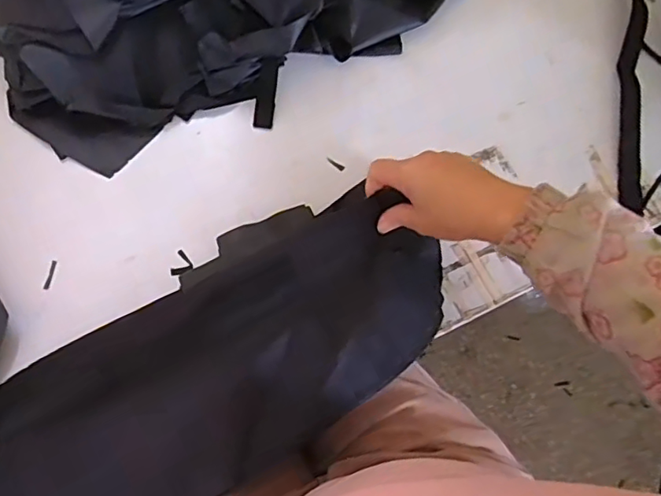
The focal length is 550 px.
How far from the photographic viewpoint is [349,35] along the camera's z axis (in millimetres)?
600

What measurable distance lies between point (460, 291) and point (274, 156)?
239mm

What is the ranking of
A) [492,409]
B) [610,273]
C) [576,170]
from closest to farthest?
[610,273] → [576,170] → [492,409]

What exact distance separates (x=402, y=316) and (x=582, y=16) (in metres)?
0.394

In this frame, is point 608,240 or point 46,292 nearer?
point 608,240

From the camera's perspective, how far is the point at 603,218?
0.407 meters

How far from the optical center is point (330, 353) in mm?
502

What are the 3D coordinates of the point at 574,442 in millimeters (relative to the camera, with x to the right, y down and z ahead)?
(543, 442, 1249)

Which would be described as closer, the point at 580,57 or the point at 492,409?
the point at 580,57

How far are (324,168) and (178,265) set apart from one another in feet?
0.604

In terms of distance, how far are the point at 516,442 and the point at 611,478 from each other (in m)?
0.210

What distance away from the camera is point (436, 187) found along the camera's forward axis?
17.82 inches

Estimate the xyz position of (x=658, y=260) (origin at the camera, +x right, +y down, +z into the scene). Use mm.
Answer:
(220, 10, 392)

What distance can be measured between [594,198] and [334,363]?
247 mm

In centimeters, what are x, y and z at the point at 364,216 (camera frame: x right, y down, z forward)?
(3.0, -2.8, 53.3)

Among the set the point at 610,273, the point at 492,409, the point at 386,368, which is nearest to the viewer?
the point at 610,273

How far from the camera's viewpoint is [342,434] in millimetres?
544

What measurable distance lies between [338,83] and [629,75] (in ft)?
1.009

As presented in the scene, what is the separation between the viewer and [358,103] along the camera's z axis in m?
0.613

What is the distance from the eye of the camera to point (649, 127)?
2.018 ft

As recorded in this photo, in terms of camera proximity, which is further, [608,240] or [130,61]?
[130,61]

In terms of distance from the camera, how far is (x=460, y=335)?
4.349 ft

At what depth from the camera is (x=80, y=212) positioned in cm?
55.9
